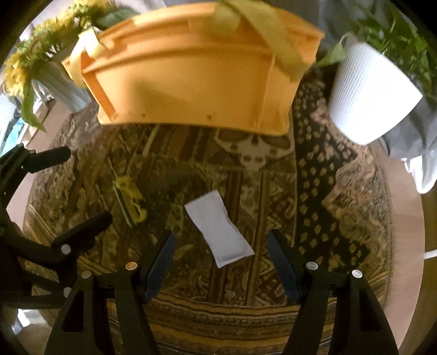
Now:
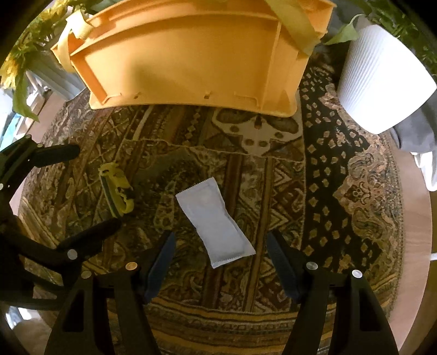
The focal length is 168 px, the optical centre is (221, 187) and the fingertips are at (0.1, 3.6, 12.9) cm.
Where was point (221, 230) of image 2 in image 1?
[224, 234]
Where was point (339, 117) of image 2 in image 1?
[328, 132]
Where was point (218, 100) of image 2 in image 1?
[219, 121]
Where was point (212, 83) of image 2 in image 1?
[214, 106]
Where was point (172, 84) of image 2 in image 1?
[177, 106]
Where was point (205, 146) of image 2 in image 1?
[209, 162]
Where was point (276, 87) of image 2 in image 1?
[271, 109]
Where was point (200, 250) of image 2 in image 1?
[206, 252]
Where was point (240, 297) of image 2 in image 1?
[242, 293]
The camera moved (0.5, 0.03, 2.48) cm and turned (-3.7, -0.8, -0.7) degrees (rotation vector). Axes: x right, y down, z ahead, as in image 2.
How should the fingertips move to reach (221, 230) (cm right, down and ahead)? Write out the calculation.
Match in image 1: (224, 234)
Lens distortion: small
Without the rotation = (224, 234) rotated by (3.7, 0.8, 0.7) degrees = (226, 223)
Disparity in y = 223 - 230 = -7 px, too small to triangulate
Depth ≈ 13.5 cm
Right of the camera = (x - centre x) · depth / focal length = (221 - 221) · 13.5 / 168 = 0.0 cm
Down from the camera = (y - centre y) · depth / focal length = (230 - 187) · 13.5 / 168 = 3.5 cm
Offset = (right, down, depth) - fingertips = (0.0, 3.5, 13.5) - (0.1, 3.6, 12.9) = (-0.1, -0.1, 0.6) cm
Between the fingers? maybe
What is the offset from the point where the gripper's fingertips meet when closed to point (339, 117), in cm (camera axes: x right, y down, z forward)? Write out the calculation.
Match in image 1: (328, 132)
Lens distortion: too large to triangulate
Depth ≈ 17.4 cm
Right of the camera ≈ 16.3 cm
Down from the camera ≈ -9.6 cm
Offset = (right, down, depth) - fingertips = (16.3, -9.6, 17.4) - (0.1, 3.6, 12.9) = (16.2, -13.2, 4.5) cm
Between the fingers? no
